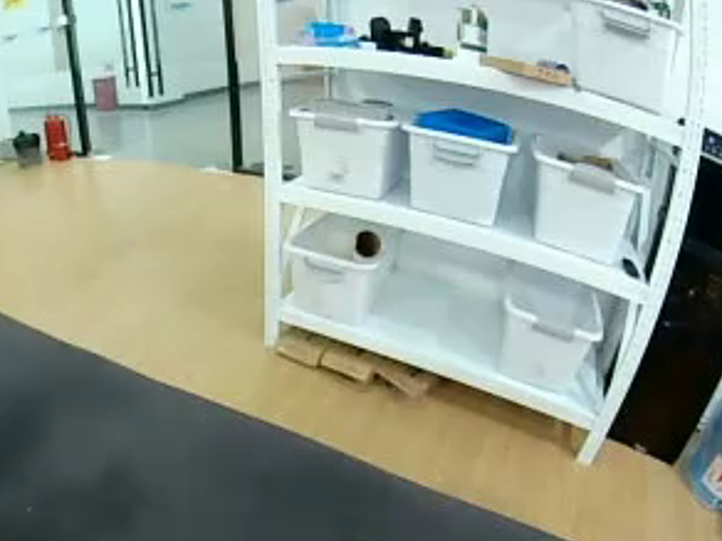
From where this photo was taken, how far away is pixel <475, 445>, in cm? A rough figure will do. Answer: 141
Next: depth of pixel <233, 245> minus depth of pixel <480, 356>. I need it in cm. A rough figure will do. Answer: 87
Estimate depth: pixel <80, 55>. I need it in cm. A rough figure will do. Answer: 345
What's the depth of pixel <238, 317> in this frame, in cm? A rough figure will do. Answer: 186
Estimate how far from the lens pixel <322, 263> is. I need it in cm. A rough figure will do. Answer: 153
